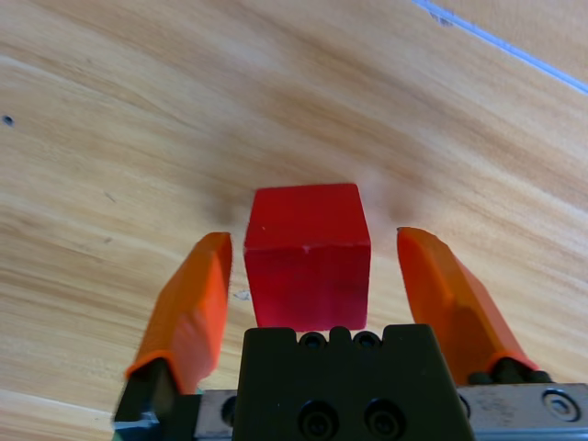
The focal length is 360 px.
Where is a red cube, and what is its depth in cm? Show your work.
Pixel: (307, 258)
Edge pixels: (245, 260), (370, 255)
Apparent size = sqrt((370 - 245)^2 + (260 - 255)^2) = 125 px
True size ≈ 3.8 cm
Distance from the camera = focal length * true size / apparent size = 360 * 3.8 / 125 = 10.9 cm
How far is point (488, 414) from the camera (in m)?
0.069
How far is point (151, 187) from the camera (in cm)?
14.7
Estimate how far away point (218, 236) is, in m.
0.132
